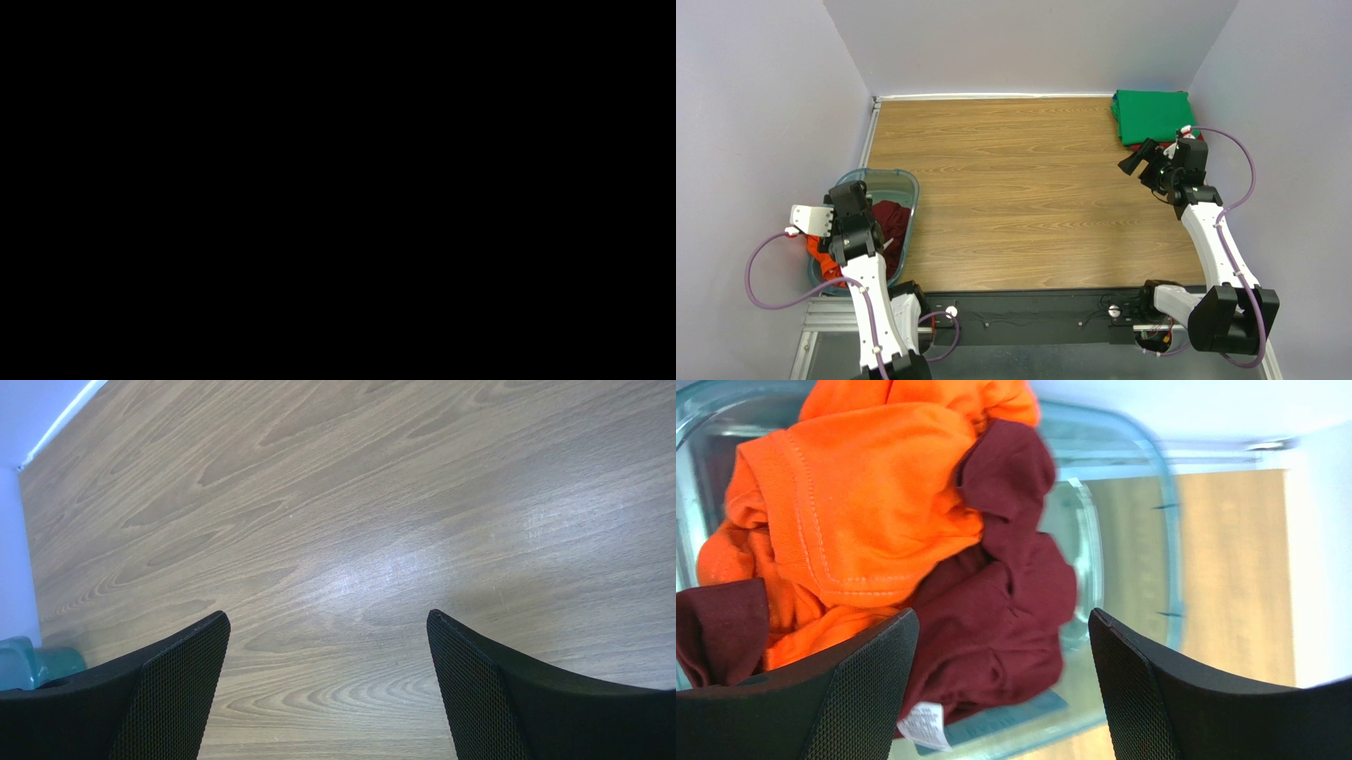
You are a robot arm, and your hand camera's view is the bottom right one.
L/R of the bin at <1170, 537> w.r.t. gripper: Right
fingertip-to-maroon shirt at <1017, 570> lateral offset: 0.007 metres to the right
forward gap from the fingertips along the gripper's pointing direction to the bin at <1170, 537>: 0.143 metres
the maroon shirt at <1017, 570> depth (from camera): 0.252 metres
